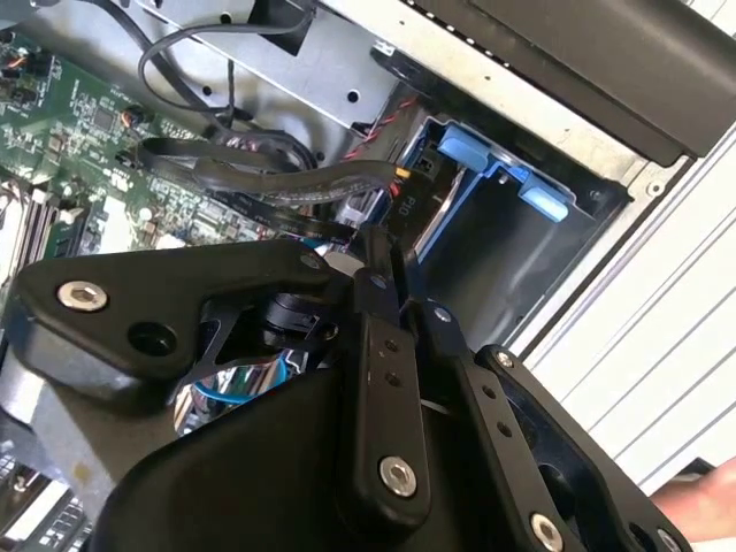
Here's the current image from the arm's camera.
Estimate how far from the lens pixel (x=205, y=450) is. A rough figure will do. 0.06 m
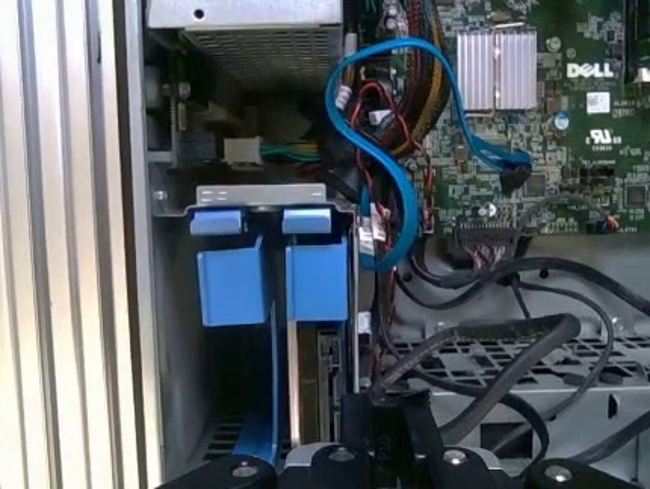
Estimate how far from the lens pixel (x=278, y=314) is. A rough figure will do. 0.22 m
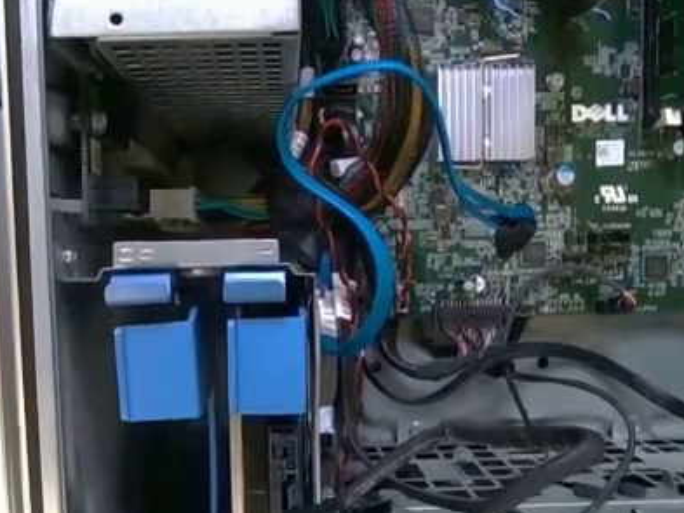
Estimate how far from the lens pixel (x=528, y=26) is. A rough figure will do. 0.33 m
